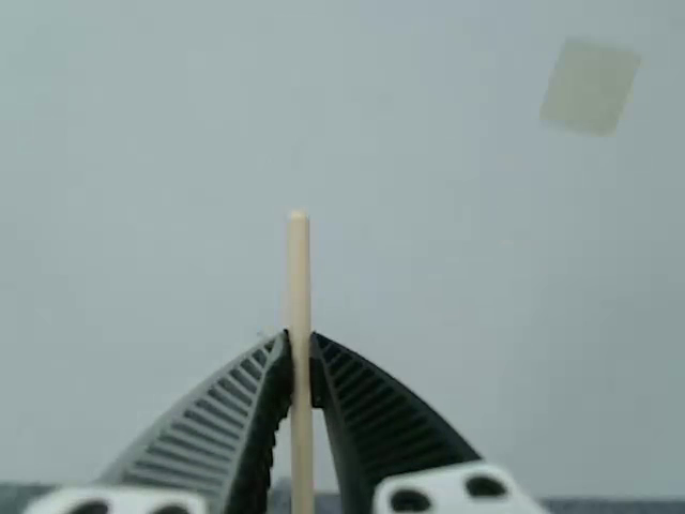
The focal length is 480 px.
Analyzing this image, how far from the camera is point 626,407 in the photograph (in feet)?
1.441

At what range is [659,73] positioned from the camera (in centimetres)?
31.3

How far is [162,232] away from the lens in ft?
1.118

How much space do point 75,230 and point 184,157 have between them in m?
0.094

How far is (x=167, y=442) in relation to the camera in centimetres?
8.3

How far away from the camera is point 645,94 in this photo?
0.319 m

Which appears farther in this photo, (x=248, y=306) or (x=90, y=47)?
(x=248, y=306)

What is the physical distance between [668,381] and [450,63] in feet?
1.127

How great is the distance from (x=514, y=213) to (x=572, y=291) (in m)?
0.087

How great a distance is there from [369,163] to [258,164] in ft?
0.247

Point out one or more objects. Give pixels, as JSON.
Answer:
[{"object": "chopstick", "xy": [298, 273]}]

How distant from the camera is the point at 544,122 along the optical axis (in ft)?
1.065

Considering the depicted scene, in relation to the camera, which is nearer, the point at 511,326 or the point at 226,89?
the point at 226,89

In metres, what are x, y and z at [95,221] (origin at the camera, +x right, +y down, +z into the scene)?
(-0.168, -0.027, 0.333)

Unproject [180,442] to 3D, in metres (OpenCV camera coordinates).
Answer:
(-0.027, 0.031, 0.083)

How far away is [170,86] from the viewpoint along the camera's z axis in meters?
0.300

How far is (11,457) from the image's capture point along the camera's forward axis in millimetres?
412
